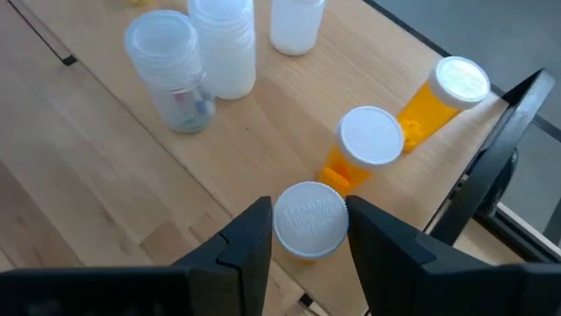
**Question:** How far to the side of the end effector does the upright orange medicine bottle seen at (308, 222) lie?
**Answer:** 0.003 m left

